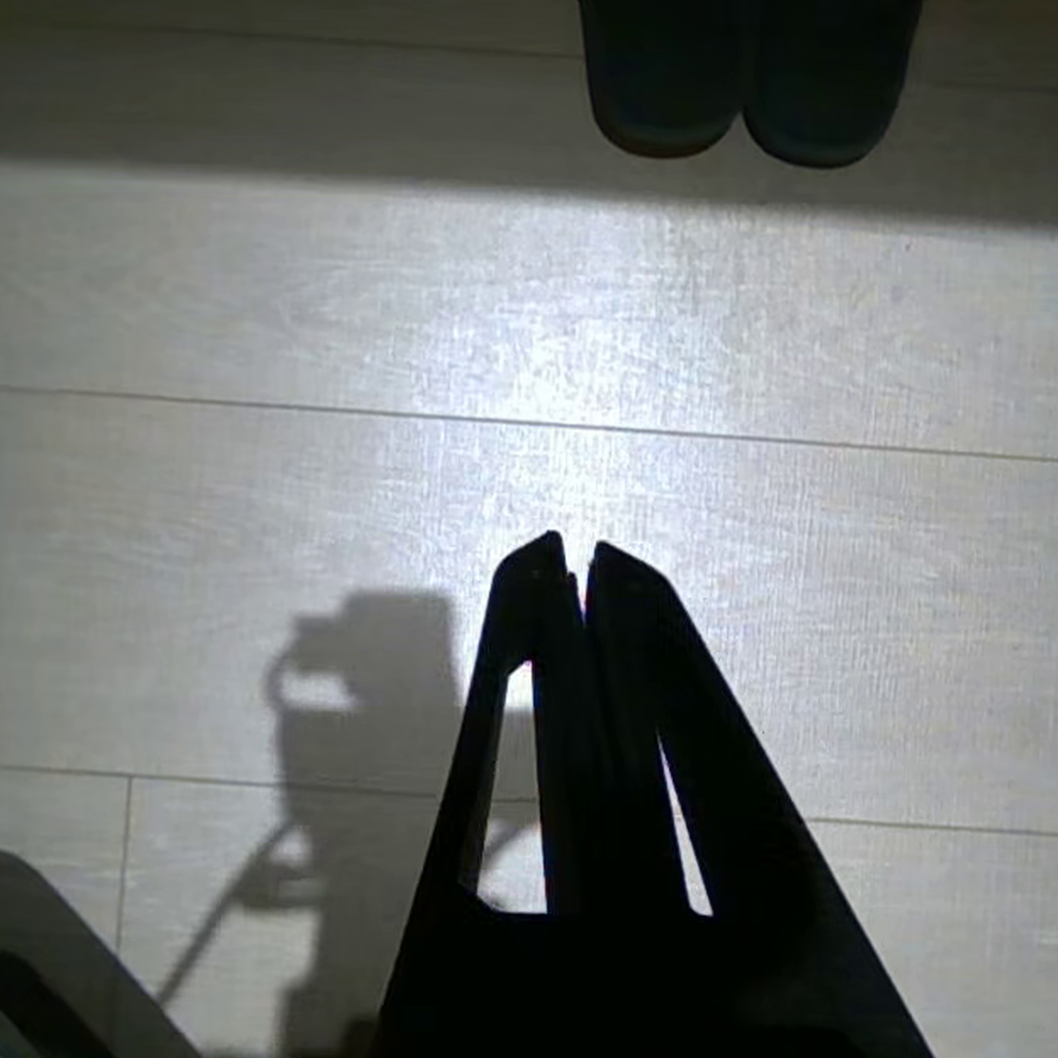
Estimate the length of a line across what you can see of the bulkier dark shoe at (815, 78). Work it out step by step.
True size ≈ 7.8 cm
Endpoints: (752, 72), (903, 87)
Size in pixels = √((903 - 752)² + (87 - 72)²) = 152 px
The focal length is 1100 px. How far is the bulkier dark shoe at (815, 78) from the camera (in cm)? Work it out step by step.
Depth = focal length × true size / size in pixels = 1100 × 7.8 / 152 = 56.4 cm
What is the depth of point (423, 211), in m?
0.57
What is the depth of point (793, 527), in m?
0.57
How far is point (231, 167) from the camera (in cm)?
57.2
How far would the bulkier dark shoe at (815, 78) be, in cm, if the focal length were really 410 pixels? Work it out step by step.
Depth = focal length × true size / size in pixels = 410 × 7.8 / 152 = 21.0 cm
